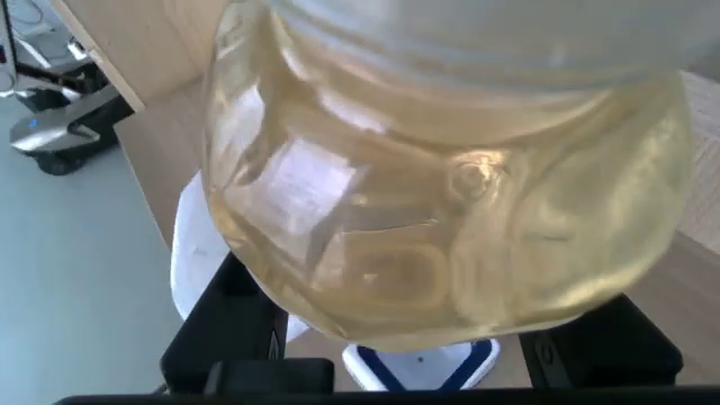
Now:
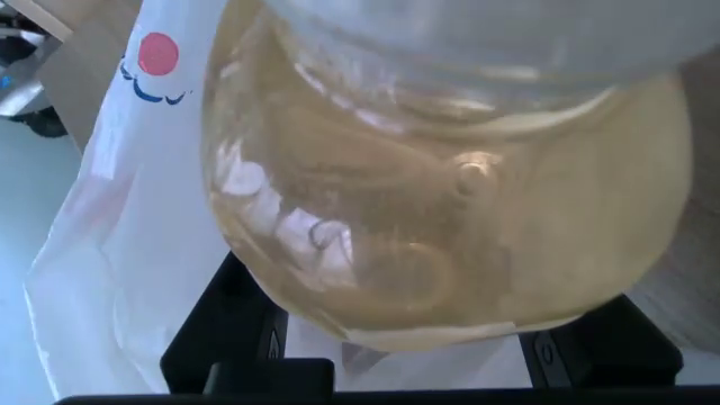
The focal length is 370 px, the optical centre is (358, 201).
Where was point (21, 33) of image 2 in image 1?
[63, 89]
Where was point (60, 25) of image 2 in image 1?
[137, 103]
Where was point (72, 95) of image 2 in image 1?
[135, 145]
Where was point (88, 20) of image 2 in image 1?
[155, 103]
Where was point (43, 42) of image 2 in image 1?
[78, 98]
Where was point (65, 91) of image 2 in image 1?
[131, 142]
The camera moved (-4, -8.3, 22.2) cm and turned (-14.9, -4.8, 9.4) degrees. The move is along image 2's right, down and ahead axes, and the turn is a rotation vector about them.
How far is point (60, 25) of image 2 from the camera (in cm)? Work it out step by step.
Match in image 1: (137, 103)
Lens distortion: small
Corrected for the turn = (137, 103) rotated by (14.9, 4.8, -9.4) degrees = (137, 37)
Disparity in x = 137 − 60 = 77 px
Pixels from centre = 137 − 358 = -221 px
Depth = (focal length × move right − pixels from centre × move ahead) / disparity = (370 × (-4) − (-221) × 22.2) / 77 = (-1480 − (-4906.2)) / 77 = 3426.2 / 77 = 44.5 cm
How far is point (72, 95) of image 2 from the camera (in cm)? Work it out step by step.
Match in image 1: (135, 145)
Lens distortion: small
Corrected for the turn = (135, 145) rotated by (14.9, 4.8, -9.4) degrees = (149, 83)
Disparity in x = 149 − 72 = 77 px
Pixels from centre = 149 − 358 = -209 px
Depth = (focal length × move right − pixels from centre × move ahead) / disparity = (370 × (-4) − (-209) × 22.2) / 77 = (-1480 − (-4639.8)) / 77 = 3159.8 / 77 = 41.0 cm
